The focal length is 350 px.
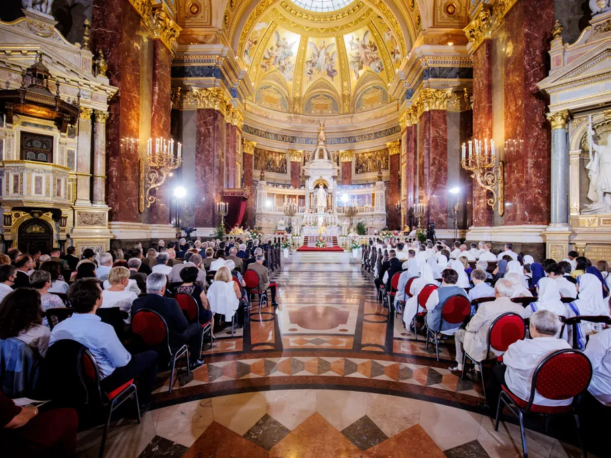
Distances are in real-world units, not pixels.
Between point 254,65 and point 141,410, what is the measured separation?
2566 cm

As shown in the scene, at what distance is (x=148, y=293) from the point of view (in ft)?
13.3

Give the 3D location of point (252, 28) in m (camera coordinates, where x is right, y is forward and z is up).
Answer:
(-3.32, 21.94, 12.66)

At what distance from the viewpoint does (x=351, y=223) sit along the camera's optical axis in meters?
25.7

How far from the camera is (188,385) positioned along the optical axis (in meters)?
4.09

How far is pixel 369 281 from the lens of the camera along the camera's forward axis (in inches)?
454

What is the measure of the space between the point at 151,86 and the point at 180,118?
12.4 ft

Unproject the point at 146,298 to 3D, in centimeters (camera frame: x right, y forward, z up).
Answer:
(-175, 387, -77)

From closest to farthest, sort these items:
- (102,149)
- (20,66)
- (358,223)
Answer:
(20,66), (102,149), (358,223)

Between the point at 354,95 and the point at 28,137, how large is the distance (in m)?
24.1

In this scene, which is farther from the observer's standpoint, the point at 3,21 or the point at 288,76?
the point at 288,76

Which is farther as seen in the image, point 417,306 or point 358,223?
point 358,223

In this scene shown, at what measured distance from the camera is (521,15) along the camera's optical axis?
1039 centimetres

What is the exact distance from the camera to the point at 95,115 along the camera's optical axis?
10.2 metres

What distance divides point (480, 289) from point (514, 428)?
230 cm

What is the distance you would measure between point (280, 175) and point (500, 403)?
25934 millimetres

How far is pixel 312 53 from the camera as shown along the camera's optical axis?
27.7 m

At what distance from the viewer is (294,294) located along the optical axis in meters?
9.31

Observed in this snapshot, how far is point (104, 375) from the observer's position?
2.97 meters

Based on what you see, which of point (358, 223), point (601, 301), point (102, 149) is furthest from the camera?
point (358, 223)

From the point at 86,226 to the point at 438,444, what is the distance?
32.8 ft

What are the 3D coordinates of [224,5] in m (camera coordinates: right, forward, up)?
(-3.96, 17.08, 10.95)

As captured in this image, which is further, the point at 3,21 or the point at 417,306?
the point at 3,21
